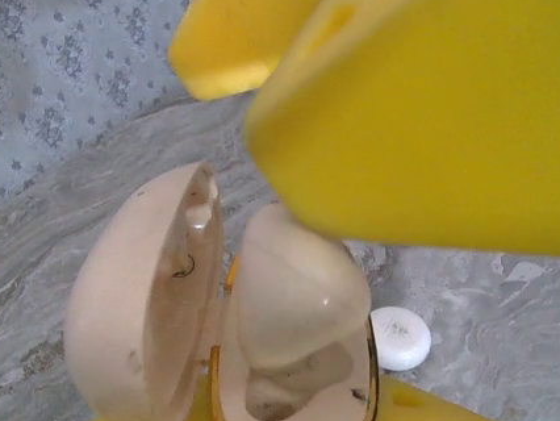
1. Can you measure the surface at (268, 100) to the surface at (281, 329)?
1.0 inches
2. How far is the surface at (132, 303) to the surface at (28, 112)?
23.6 inches
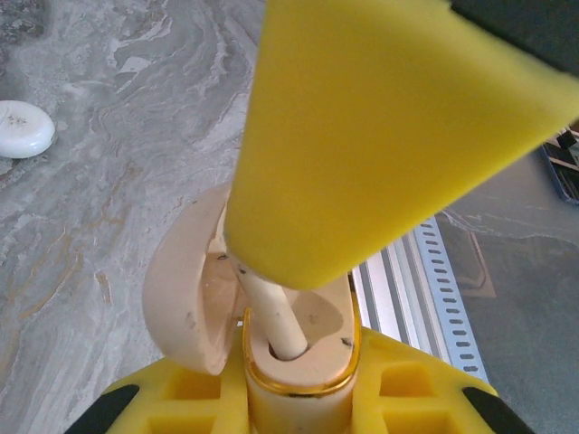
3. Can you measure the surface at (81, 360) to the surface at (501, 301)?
16.0 inches
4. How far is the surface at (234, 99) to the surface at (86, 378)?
11.7 inches
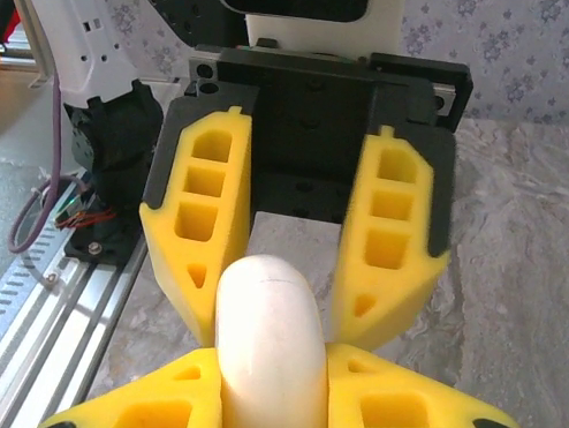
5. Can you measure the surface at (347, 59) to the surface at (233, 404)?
4.9 inches
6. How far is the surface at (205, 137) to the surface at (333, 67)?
1.9 inches
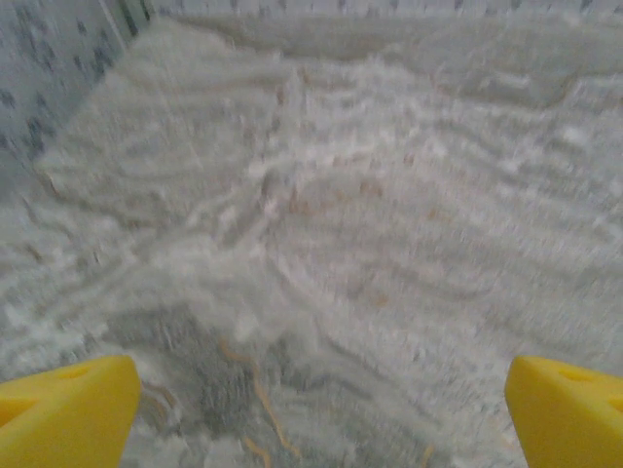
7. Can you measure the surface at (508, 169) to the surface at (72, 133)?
12.2 inches
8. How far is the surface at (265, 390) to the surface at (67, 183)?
7.8 inches
